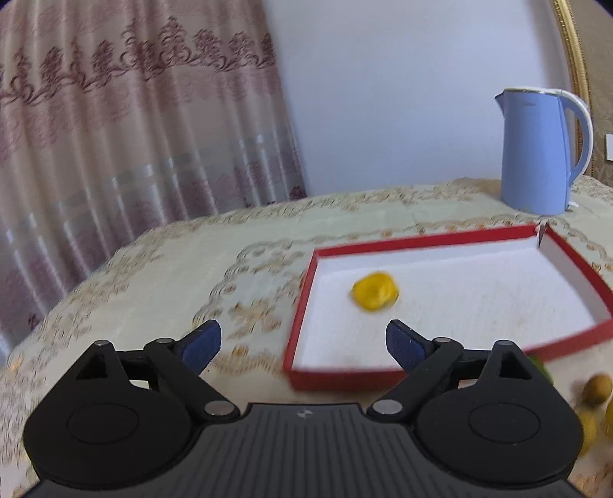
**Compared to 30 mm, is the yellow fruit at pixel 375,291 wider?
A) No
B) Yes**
B)

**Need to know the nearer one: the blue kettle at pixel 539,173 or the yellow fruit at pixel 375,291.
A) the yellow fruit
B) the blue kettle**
A)

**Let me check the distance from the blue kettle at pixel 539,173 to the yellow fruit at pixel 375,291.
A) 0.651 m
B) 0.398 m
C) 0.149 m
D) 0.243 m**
B)

